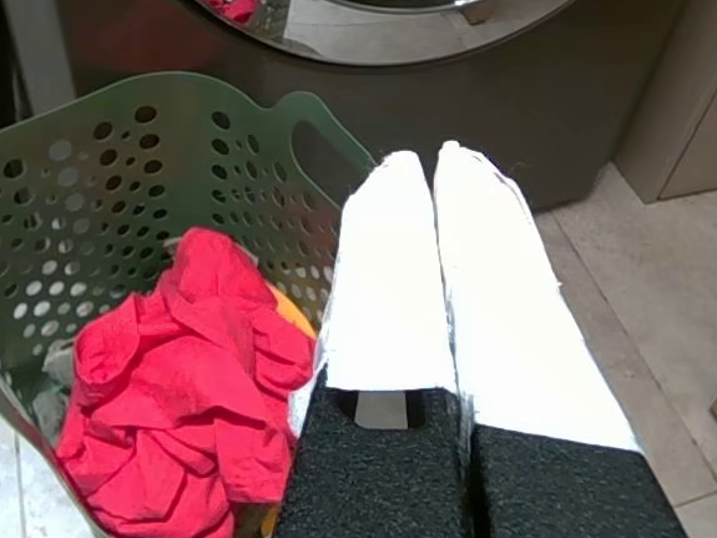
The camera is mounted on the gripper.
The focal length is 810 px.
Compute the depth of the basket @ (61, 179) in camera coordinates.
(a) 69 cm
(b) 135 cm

a

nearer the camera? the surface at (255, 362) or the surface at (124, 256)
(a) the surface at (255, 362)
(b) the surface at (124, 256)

a

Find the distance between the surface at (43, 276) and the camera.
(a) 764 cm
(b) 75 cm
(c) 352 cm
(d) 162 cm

b

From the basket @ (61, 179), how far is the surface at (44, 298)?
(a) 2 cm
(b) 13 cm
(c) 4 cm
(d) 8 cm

b

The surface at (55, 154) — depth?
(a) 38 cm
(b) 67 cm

b

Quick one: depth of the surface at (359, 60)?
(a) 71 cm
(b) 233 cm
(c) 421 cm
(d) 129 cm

a

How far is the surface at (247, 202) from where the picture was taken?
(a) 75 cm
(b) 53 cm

a

